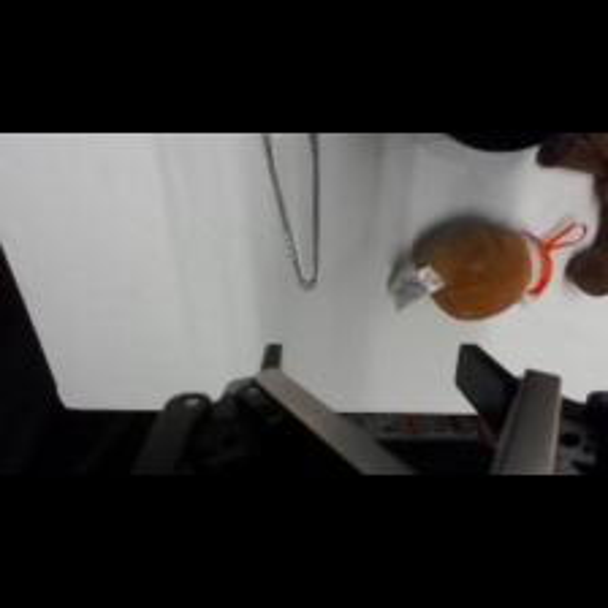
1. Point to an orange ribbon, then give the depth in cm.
column 544, row 270, 33.7 cm
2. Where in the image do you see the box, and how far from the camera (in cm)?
not in frame
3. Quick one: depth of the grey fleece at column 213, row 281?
grey fleece not found
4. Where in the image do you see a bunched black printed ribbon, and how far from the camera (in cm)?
can't see any bunched black printed ribbon
